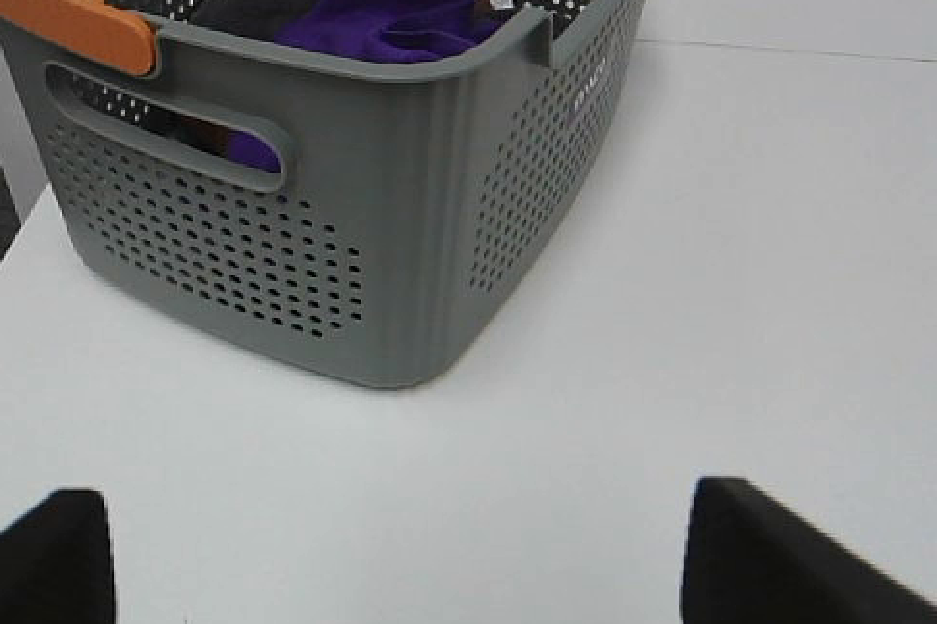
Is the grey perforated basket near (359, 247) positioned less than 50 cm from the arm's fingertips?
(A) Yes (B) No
A
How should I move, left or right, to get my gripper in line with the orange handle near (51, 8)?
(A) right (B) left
B
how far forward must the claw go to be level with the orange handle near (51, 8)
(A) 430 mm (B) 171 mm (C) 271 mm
C
